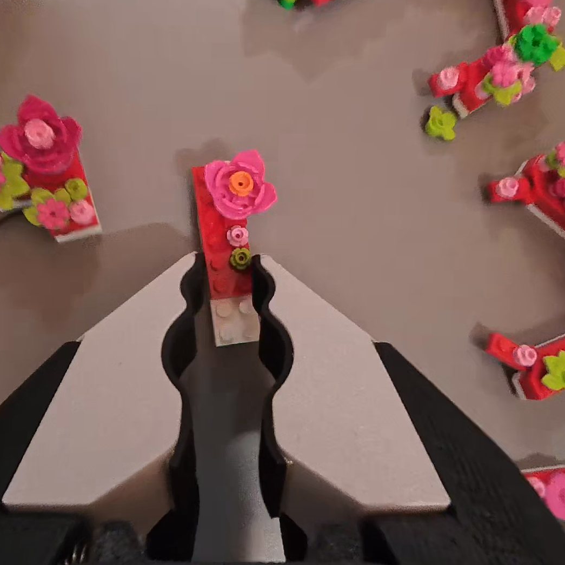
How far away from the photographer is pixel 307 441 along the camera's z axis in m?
0.074

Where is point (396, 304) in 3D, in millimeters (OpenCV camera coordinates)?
(43, 9, 177)

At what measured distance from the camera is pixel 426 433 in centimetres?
7.7

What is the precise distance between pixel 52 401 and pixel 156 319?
1.19 inches

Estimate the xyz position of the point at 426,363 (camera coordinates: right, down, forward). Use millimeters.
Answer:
(54, 32, 176)

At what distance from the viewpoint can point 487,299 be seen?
0.614 ft

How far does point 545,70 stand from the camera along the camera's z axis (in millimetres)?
211

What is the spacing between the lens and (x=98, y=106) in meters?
0.159

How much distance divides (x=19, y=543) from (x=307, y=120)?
16.6cm

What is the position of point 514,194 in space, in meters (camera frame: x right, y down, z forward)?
(0.090, -0.034, 0.186)

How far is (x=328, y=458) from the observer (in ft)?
0.234

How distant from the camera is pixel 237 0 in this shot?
0.589 ft

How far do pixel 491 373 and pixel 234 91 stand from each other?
0.495ft

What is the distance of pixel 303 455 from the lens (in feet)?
0.232

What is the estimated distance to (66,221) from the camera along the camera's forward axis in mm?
134
